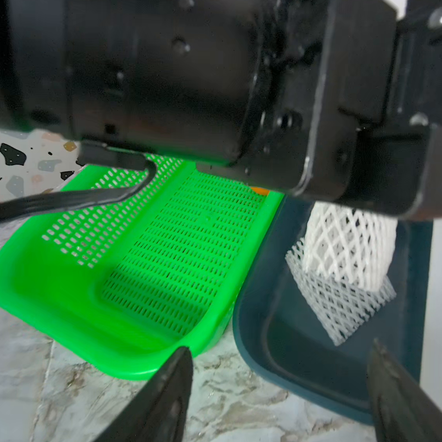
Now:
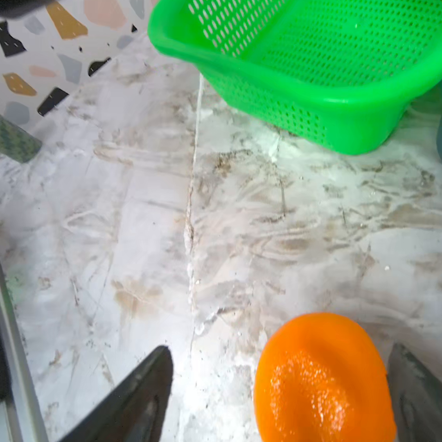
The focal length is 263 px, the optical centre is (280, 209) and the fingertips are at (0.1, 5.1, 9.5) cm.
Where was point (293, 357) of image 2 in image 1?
out of view
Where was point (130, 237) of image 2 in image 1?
out of view
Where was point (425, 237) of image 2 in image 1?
[250, 437]
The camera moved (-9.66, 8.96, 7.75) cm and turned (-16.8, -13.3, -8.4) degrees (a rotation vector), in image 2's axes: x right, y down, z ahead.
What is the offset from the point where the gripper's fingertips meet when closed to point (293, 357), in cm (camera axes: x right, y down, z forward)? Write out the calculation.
Same point in image 1: out of view, so can't triangulate
Depth by eye ≈ 14.0 cm
Right of the camera ≈ 0.7 cm
Down from the camera ≈ 7.3 cm
From the fingertips = (right, down, depth) − fingertips = (0.7, 7.3, 14.0) − (0.1, 5.1, 9.5) = (0.6, 2.2, 4.5) cm
Between the fingers? no
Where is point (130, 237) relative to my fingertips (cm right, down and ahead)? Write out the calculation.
Same point in image 1: out of view, so can't triangulate
Depth by eye ≈ 26.7 cm
Right of the camera ≈ -15.1 cm
Down from the camera ≈ 2.7 cm
From the fingertips = (right, down, depth) − fingertips = (-15.1, 2.7, 26.7) − (0.1, 5.1, 9.5) = (-15.2, -2.4, 17.2) cm
Between the fingers? no
